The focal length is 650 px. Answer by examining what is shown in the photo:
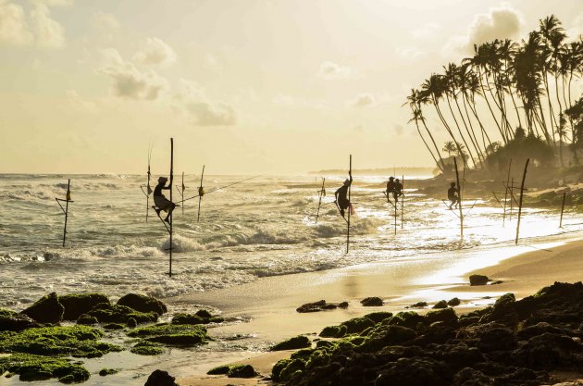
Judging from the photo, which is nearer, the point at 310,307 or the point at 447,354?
the point at 447,354

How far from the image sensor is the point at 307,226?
4303 centimetres

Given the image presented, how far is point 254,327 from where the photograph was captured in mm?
14617

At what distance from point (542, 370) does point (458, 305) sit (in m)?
7.04

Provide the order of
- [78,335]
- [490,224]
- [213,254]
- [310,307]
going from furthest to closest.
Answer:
1. [490,224]
2. [213,254]
3. [310,307]
4. [78,335]

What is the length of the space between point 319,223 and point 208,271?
21134 millimetres

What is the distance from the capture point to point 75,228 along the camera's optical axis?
140ft

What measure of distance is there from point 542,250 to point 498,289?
908cm

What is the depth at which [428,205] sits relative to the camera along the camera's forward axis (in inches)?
2667

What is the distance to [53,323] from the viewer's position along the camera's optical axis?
1535cm

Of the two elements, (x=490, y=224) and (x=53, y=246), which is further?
(x=490, y=224)

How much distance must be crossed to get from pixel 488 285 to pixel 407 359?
10.8m

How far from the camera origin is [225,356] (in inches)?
471

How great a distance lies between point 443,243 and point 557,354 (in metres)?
23.6

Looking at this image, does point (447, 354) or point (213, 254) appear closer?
point (447, 354)

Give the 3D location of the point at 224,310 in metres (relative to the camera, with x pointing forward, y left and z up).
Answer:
(17.34, 1.78, -3.13)

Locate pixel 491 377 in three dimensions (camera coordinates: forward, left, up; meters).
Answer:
(7.87, -2.42, -2.22)

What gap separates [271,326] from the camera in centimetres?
1456

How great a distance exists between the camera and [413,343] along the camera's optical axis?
9.36 meters

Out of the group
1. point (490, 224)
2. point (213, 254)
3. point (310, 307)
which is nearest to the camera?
point (310, 307)

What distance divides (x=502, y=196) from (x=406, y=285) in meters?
59.1

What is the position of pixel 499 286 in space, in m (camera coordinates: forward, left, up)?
(17.64, -5.62, -2.53)

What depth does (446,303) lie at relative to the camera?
1500 cm
